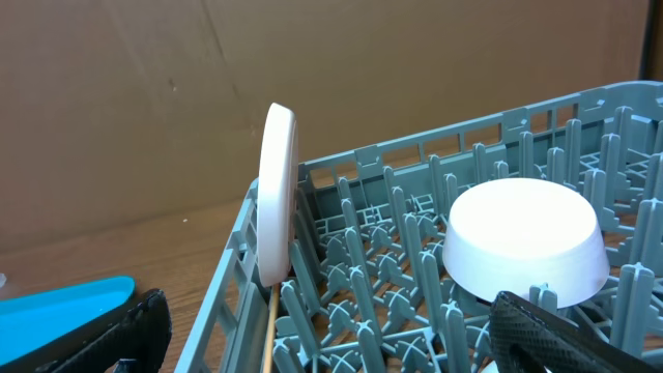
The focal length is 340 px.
how far away is the thin wooden stick at (271, 332) from the camera in this shot
(1) 0.647m (2) 0.303m (3) 0.443m (4) 0.207m
Answer: (2) 0.303m
From the camera, how far is the standing plate at (277, 192)?
(1) 0.262m (2) 0.412m (3) 0.648m (4) 0.166m
Answer: (1) 0.262m
In this image, which is closer: the spot at pixel (613, 64) or the spot at pixel (287, 205)?
(1) the spot at pixel (613, 64) (2) the spot at pixel (287, 205)
Answer: (2) the spot at pixel (287, 205)
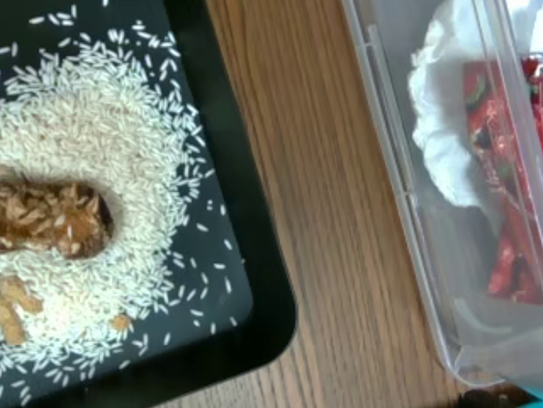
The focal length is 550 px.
how far away is the spot at pixel (289, 230) from the camera in this shot
(1) 0.151m (2) 0.306m (3) 0.436m (4) 0.215m
Answer: (2) 0.306m
From the camera, how far is the spot at pixel (41, 237)?
(1) 0.430m (2) 0.081m (3) 0.141m (4) 0.246m
Answer: (4) 0.246m
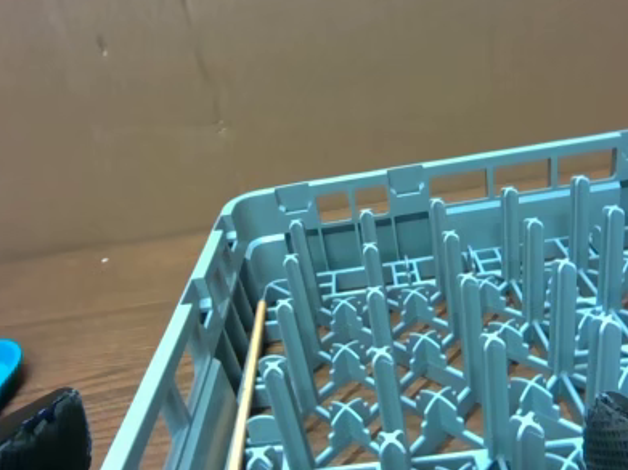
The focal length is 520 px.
how far away is the spot at pixel (305, 87) from the camera in this shot
(1) 0.150m (2) 0.576m (3) 0.294m
Answer: (2) 0.576m
From the camera, how far is the spot at pixel (485, 116)?
(1) 0.583m (2) 1.156m
Answer: (1) 0.583m
